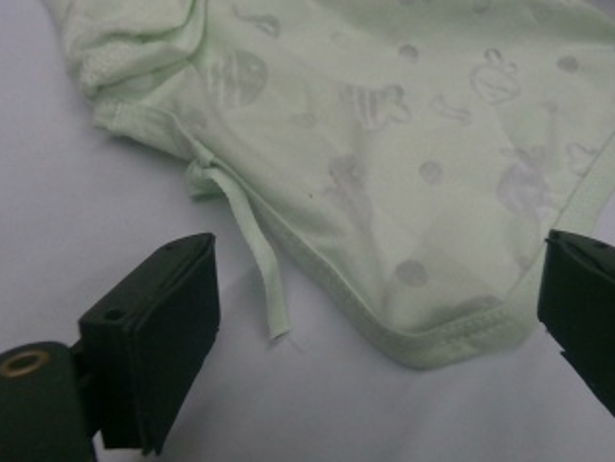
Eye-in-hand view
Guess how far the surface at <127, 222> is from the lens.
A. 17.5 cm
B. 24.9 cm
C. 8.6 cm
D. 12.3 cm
D.
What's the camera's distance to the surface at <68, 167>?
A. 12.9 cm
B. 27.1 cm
A.
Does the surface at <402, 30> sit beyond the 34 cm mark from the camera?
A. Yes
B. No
B.
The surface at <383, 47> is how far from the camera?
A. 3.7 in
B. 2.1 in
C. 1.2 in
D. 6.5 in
D.
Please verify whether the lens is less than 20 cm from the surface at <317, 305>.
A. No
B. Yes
B.
